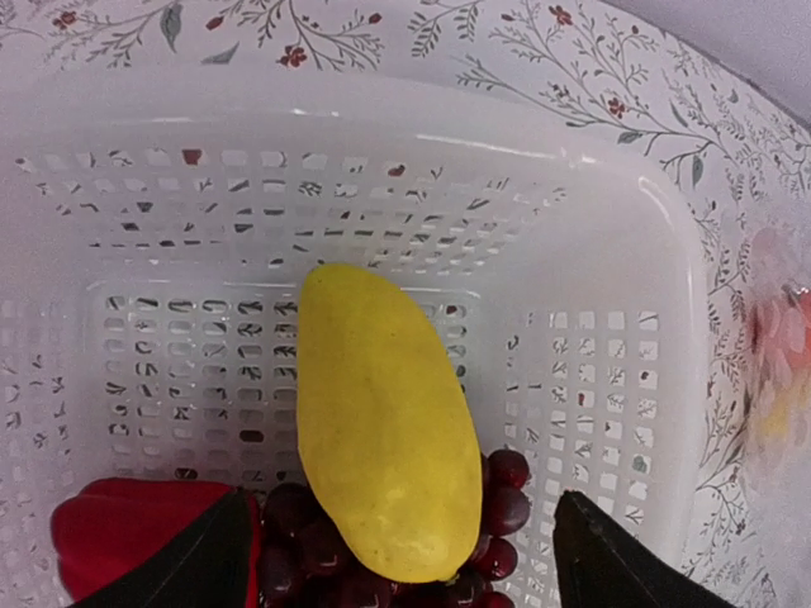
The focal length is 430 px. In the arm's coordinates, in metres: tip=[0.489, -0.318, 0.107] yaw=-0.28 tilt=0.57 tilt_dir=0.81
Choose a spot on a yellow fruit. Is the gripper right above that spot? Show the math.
Yellow fruit: pixel (387, 433)
Spot straight below the gripper: (382, 486)
Offset right in the image ≈ 0.003 m
Offset up in the image ≈ 0.013 m
Image right, in the arm's axes = (cos(yaw), sin(yaw)) = (cos(-0.28), sin(-0.28)) = (0.961, -0.276)
Image up, in the arm's axes = (-sin(yaw), cos(yaw)) = (0.276, 0.961)
Move = offset right · image right + offset up · image up = 0.003 · (0.961, -0.276) + 0.013 · (0.276, 0.961) = (0.006, 0.012) m
New position = tip + move = (0.489, -0.318) + (0.006, 0.012) = (0.495, -0.306) m
Length of the move = √(0.006² + 0.012²) = 0.013 m
Lined up (within 0.02 m)? 0.013 < 0.02, so yes
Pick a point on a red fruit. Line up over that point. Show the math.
Red fruit: pixel (508, 465)
Spot straight below the gripper: (382, 486)
Offset right in the image ≈ 0.064 m
Offset up in the image ≈ -0.015 m (as if seen from straight overhead; perspective puts the point's pixel above the landing spot)
Image right, in the arm's axes = (cos(yaw), sin(yaw)) = (cos(-0.28), sin(-0.28)) = (0.961, -0.276)
Image up, in the arm's axes = (-sin(yaw), cos(yaw)) = (0.276, 0.961)
Move = offset right · image right + offset up · image up = 0.064 · (0.961, -0.276) + (-0.015) · (0.276, 0.961) = (0.057, -0.032) m
New position = tip + move = (0.489, -0.318) + (0.057, -0.032) = (0.546, -0.350) m
Length of the move = √(0.057² + (-0.032)²) = 0.065 m
Lined up before moving (within 0.02 m)? 0.065 ≥ 0.02, so no
